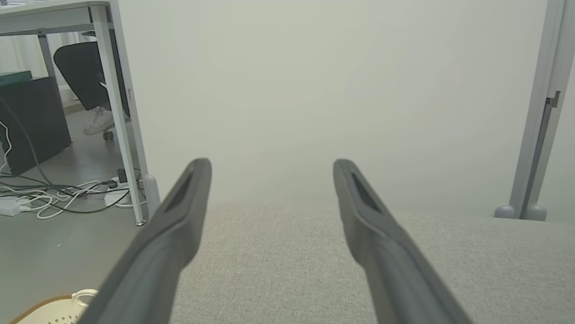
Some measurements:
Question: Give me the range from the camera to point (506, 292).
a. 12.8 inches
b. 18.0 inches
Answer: a. 12.8 inches

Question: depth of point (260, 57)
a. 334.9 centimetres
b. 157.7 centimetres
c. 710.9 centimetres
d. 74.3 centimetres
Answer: d. 74.3 centimetres

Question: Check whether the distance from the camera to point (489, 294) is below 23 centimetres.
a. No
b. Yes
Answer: a. No

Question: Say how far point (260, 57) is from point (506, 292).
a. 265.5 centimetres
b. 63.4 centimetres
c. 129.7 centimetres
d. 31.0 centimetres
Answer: b. 63.4 centimetres

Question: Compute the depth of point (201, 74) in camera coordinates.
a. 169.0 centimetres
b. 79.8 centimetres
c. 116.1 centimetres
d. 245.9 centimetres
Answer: b. 79.8 centimetres

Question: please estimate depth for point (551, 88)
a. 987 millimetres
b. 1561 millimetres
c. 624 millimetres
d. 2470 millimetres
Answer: c. 624 millimetres

